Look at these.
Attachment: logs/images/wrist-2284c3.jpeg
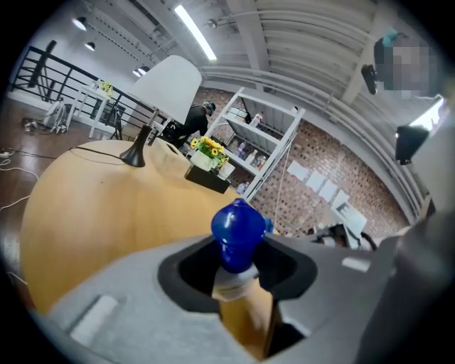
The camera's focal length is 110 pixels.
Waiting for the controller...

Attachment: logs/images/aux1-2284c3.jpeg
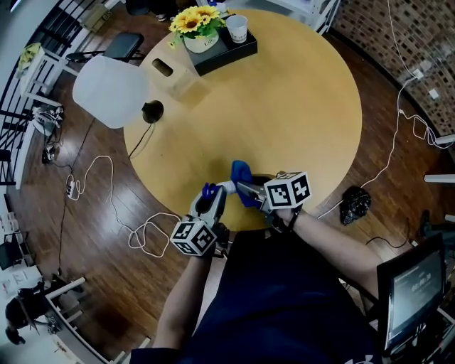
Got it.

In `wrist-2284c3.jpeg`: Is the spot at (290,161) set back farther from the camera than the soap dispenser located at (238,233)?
Yes
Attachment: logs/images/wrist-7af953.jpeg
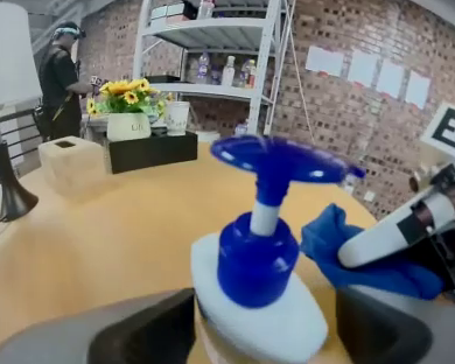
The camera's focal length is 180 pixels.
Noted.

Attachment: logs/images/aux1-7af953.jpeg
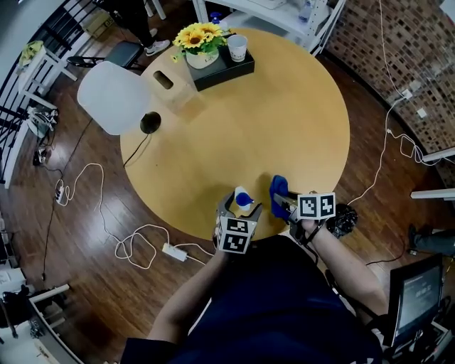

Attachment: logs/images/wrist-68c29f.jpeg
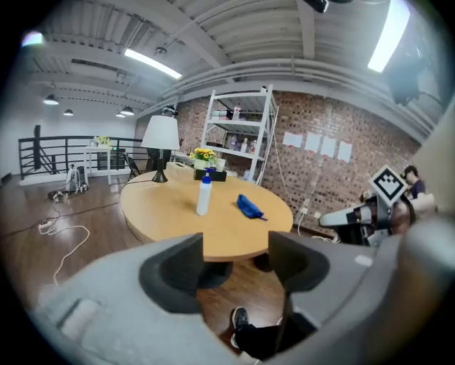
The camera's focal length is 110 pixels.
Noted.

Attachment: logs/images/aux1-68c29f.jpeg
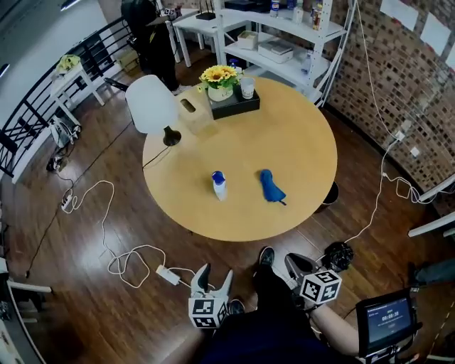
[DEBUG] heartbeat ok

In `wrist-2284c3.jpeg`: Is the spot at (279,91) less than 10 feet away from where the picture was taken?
Yes
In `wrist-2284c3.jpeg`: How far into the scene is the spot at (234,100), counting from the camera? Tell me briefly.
Maybe 4.4 feet.
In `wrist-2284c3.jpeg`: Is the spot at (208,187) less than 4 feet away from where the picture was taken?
Yes
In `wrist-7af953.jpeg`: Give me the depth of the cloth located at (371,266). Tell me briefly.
Maybe 0.4 feet.
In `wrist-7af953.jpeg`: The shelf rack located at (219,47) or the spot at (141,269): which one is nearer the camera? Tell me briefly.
The nearer one is the spot at (141,269).
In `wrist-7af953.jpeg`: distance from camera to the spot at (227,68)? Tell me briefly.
3.4 feet, roughly.
